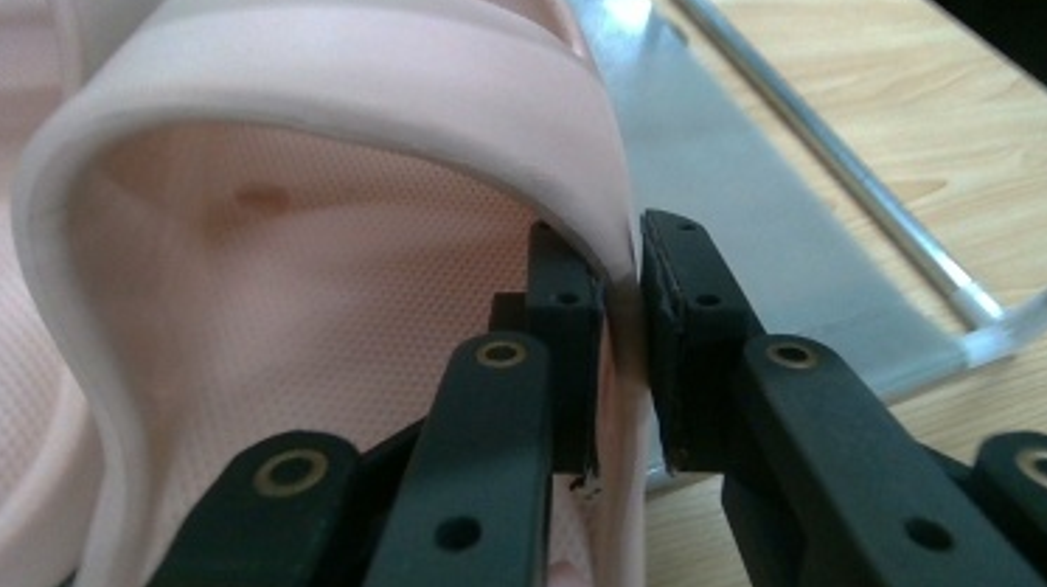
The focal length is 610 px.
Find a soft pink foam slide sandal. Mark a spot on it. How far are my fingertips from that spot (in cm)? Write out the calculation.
Where the fingertips would meet: pixel (599, 246), depth ~ 10.8 cm
Soft pink foam slide sandal: pixel (293, 178), depth ~ 14.6 cm
Forward = object depth - fingertip depth = 14.6 - 10.8 = 3.8 cm
Right of the fingertips ~ -7.2 cm
Down from the fingertips ~ -1.8 cm
Distance = sqrt(forward**2 + right**2 + down**2) = sqrt(3.8**2 + (-7.2)**2 + (-1.8)**2) = 8.3 cm
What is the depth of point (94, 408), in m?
0.097
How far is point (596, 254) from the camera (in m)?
0.093
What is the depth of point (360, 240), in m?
0.139
